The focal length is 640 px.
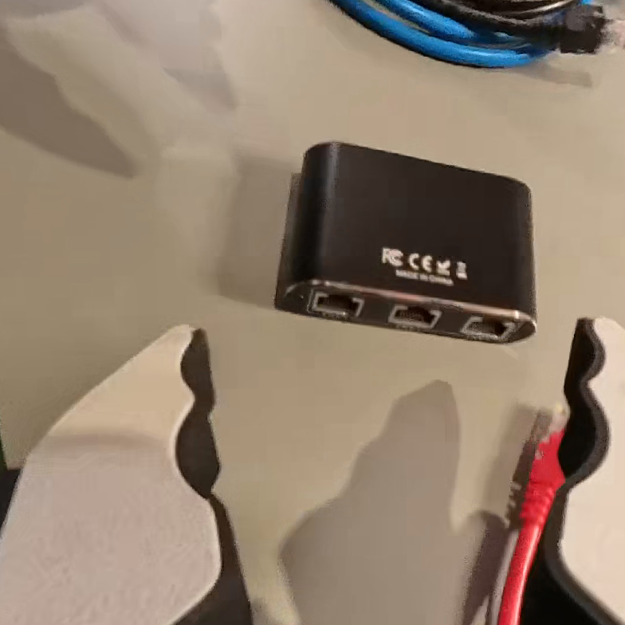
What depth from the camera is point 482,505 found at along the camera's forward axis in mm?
180

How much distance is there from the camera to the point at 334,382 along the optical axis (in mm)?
193

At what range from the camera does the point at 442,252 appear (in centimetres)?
19.1

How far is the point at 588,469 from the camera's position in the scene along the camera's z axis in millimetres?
82

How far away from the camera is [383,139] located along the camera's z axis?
23.7 centimetres

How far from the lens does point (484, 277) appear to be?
0.189m

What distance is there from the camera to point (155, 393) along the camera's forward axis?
10.7 cm

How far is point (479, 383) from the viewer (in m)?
0.198

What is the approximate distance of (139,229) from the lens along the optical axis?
0.209m
